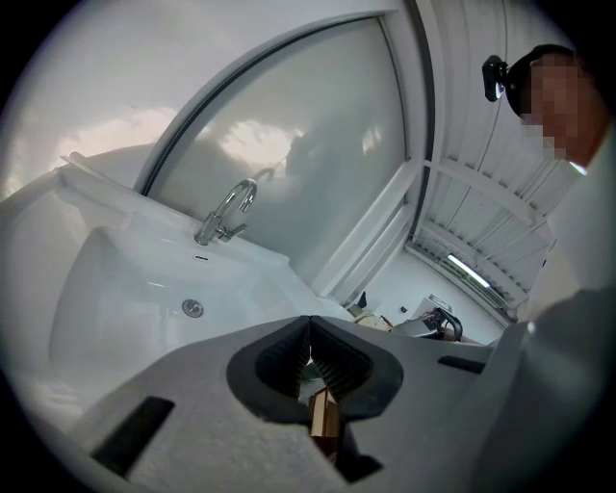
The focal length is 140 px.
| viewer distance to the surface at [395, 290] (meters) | 3.69 |
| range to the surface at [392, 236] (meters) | 2.36 |
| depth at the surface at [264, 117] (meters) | 0.47 |
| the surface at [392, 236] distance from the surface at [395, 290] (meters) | 2.19 |
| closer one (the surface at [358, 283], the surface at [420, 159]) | surface at [420, 159] |
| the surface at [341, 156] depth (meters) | 0.86 |
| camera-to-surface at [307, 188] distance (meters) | 0.84 |
